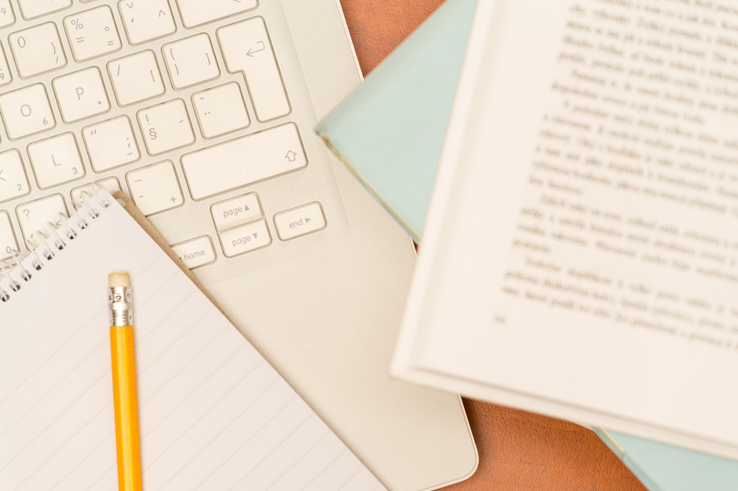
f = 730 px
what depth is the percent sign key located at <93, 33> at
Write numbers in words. nine inches
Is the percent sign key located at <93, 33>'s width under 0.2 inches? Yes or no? no
